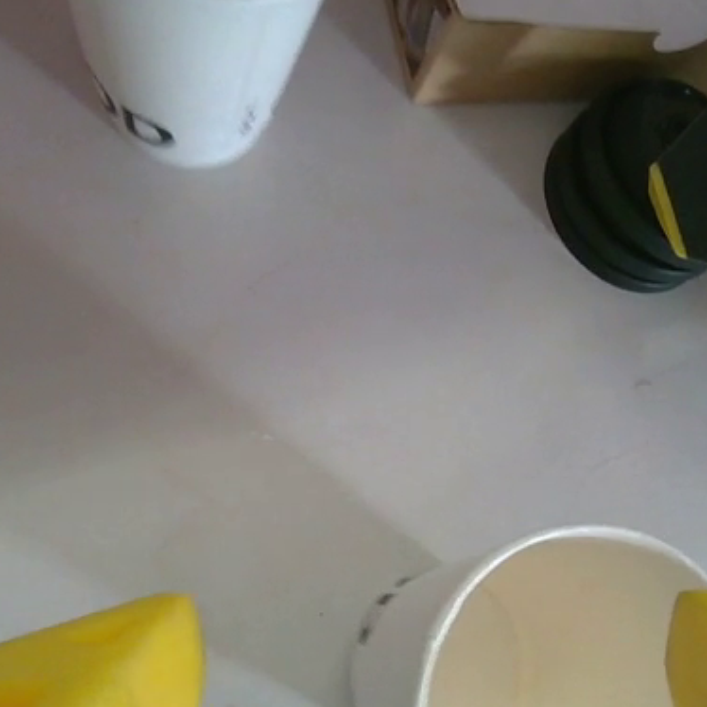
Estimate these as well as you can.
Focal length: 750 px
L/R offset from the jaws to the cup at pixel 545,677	4.2 centimetres right
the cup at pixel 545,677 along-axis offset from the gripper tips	12.1 centimetres
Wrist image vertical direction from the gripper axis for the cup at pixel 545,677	down
